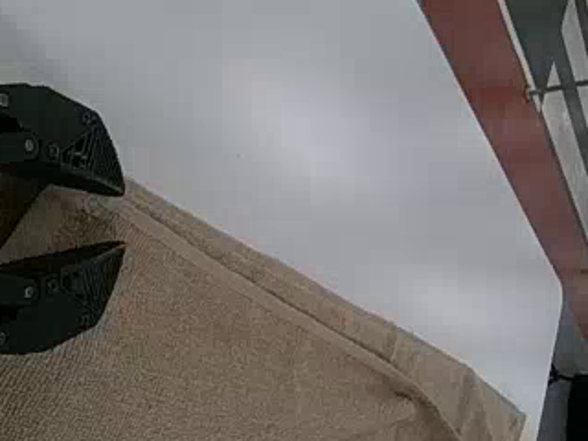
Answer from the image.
The z-distance from the camera to the spot at (348, 215) is 344 mm.
Relative to the camera, the spot at (570, 92) sits at a depth of 3994 mm.
The spot at (201, 162) is farther from the camera than the spot at (101, 67) by 43 mm.
The range from the camera to the spot at (530, 192) is 3219 mm.
The spot at (432, 193) is at a depth of 446 mm.
The distance from the camera to the spot at (232, 133) is 258 mm.
In the real scene, the spot at (432, 193) and the spot at (530, 192) are separated by 3237 mm, point to point.
